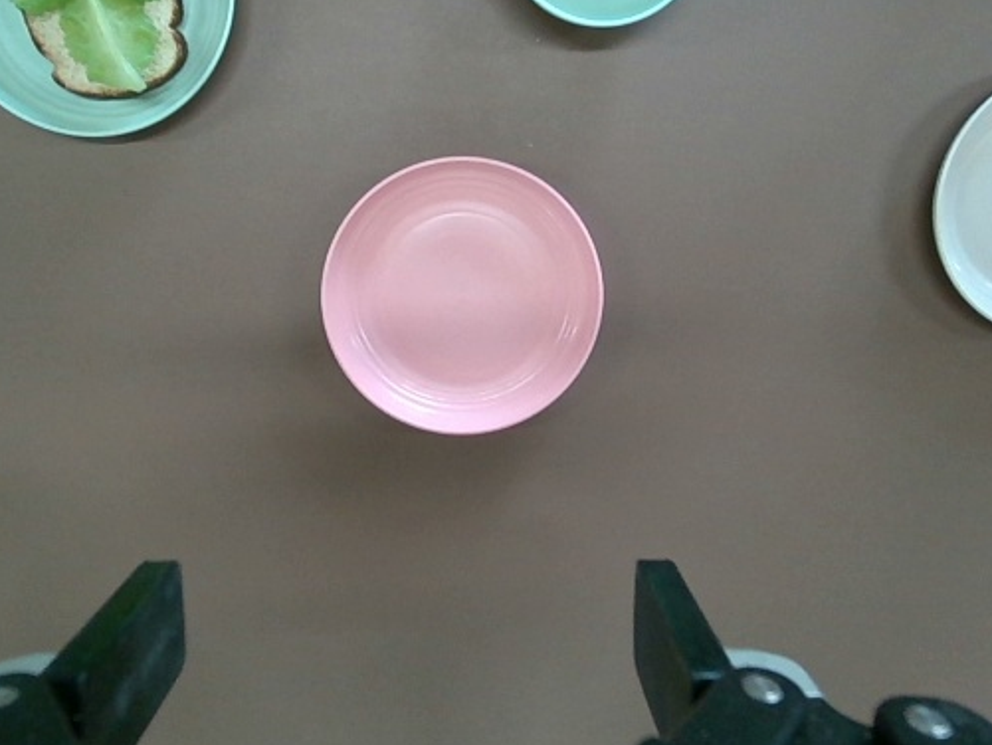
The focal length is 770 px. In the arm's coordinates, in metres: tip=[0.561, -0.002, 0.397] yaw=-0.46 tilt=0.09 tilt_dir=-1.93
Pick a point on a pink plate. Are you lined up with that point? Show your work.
Pink plate: pixel (464, 298)
Where the gripper would land: (440, 275)
Error right in the image ≈ 0.016 m
Error up in the image ≈ -0.018 m
Image right, in the arm's axes = (cos(yaw), sin(yaw)) = (cos(-0.46), sin(-0.46)) = (0.896, -0.444)
Image up, in the arm's axes = (-sin(yaw), cos(yaw)) = (0.444, 0.896)
Move = error right · image right + error up · image up = 0.016 · (0.896, -0.444) + (-0.018) · (0.444, 0.896) = (0.006, -0.023) m
New position = tip + move = (0.561, -0.002) + (0.006, -0.023) = (0.567, -0.025) m
Length of the move = √(0.006² + (-0.023)²) = 0.024 m
Lined up (within 0.02 m)? 0.024 ≥ 0.02, so no
